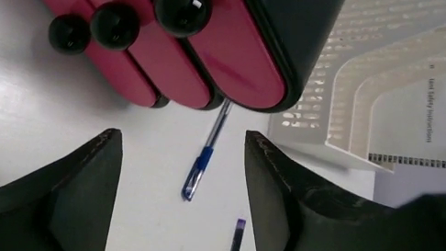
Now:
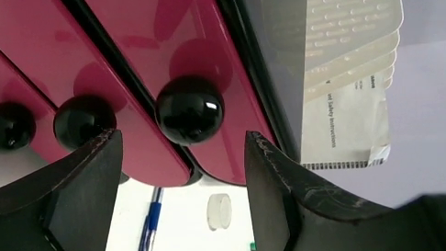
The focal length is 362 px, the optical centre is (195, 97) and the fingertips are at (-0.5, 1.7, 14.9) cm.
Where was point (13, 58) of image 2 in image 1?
out of view
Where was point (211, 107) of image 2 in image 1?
[197, 3]
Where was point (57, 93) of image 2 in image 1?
out of view
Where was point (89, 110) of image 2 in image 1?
[116, 12]
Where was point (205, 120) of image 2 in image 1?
[189, 13]
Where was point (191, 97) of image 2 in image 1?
out of view
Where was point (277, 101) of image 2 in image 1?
[267, 10]
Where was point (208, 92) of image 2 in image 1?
out of view
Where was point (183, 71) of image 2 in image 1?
out of view
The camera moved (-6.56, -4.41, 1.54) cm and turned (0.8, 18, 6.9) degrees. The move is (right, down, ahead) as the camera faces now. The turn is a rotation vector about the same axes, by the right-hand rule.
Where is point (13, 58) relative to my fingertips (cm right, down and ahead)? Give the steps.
Same point in image 1: out of view, so can't triangulate
Depth by eye ≈ 17.6 cm
Right of the camera = (x − centre x) × depth ÷ focal length = (13 − 195) × 17.6 ÷ 362 = -8.8 cm
Down from the camera = (y − centre y) × depth ÷ focal length = (58 − 97) × 17.6 ÷ 362 = -1.9 cm
Offset = (right, down, depth) − fingertips = (-8.8, -1.9, 17.6) − (-0.5, 1.7, 14.9) = (-8.3, -3.6, 2.7) cm
Is that point where the fingertips would close? no
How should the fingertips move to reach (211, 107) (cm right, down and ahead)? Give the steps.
Same point in image 1: (197, 3)
Lens distortion: small
With the camera's turn undone = (197, 3) rotated by (-0.8, -18, -6.9) degrees = (68, 11)
Shift in x = 68 − 211 = -143 px
Pixels from centre = 68 − 195 = -127 px
Depth = (focal length × move right − pixels from centre × move ahead) ÷ shift = (362 × (-6.56) − (-127) × 1.54) ÷ (-143) = (-2374.72 − (-195.58)) ÷ (-143) = -2179.14 ÷ (-143) = 15.2 cm
Right of the camera = (x − centre x) × depth ÷ focal length = (211 − 195) × 15.2 ÷ 362 = 0.7 cm
Down from the camera = (y − centre y) × depth ÷ focal length = (107 − 97) × 15.2 ÷ 362 = 0.4 cm
Offset = (right, down, depth) − fingertips = (0.7, 0.4, 15.2) − (-0.5, 1.7, 14.9) = (1.2, -1.3, 0.3) cm
Is that point where the fingertips would close? maybe
